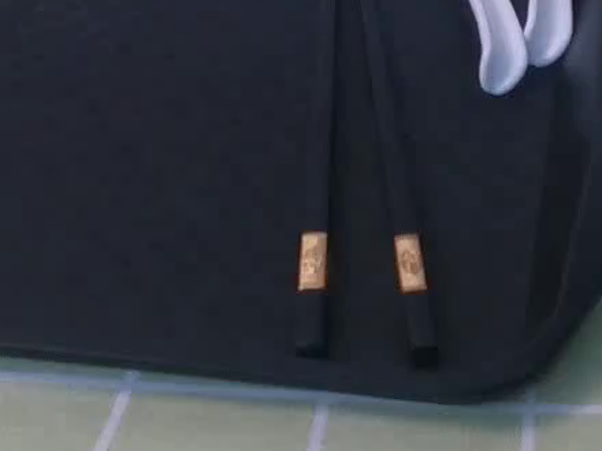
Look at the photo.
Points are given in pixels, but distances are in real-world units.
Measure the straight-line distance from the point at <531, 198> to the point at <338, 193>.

Roughly 6 centimeters in a straight line.

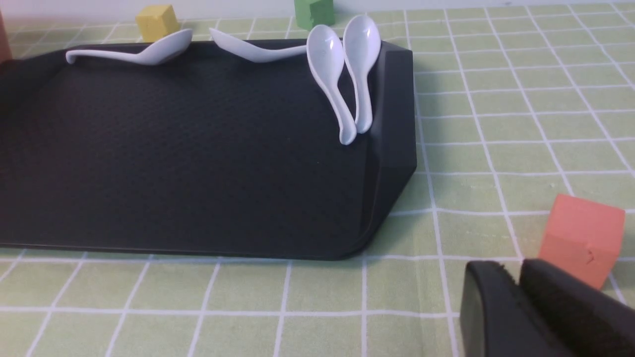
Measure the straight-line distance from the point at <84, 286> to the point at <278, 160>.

Roughly 17 centimeters in a straight line.

